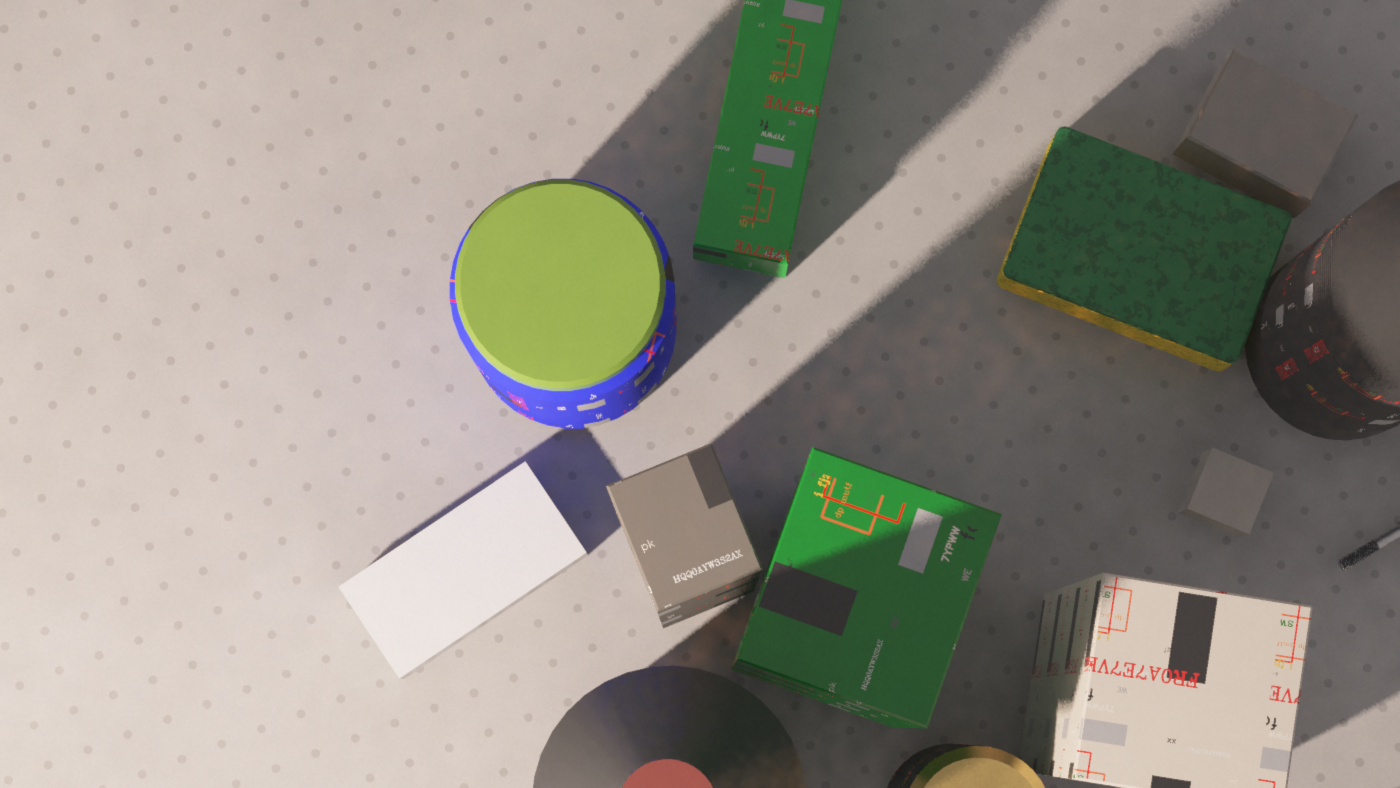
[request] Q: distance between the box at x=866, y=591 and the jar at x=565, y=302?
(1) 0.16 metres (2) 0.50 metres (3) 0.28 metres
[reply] 1
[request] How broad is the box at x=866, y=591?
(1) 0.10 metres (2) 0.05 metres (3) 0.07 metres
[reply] 3
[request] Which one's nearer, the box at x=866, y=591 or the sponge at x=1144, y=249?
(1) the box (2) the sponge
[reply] 1
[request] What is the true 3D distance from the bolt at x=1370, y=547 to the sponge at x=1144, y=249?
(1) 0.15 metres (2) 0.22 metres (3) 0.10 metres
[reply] 1
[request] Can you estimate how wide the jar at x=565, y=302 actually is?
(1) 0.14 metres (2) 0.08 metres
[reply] 2
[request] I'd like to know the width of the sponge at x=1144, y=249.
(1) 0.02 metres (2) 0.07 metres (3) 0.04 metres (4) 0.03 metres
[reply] 2
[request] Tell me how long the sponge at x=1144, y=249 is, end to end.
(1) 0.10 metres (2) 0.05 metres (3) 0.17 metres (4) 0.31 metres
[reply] 1
